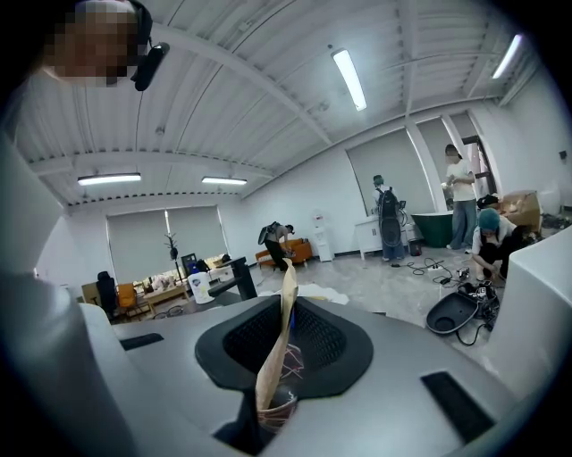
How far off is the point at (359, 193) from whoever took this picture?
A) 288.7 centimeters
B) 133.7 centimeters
A
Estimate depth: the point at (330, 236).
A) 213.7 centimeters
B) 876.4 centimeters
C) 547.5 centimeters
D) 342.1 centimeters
D
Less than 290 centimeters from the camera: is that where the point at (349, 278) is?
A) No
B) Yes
B
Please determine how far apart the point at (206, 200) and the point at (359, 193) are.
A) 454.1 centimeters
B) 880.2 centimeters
A
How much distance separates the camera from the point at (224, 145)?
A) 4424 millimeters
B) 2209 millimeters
B
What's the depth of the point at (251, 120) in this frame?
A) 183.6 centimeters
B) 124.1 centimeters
A
